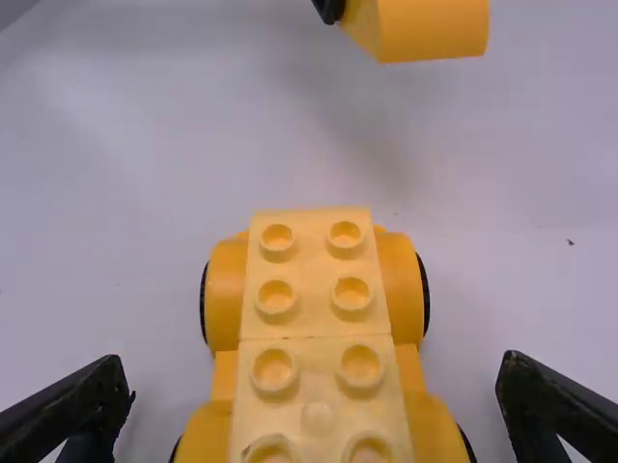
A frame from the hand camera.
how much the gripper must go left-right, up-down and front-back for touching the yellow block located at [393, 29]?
Right: 2.2 centimeters, then up: 7.9 centimeters, then forward: 4.7 centimeters.
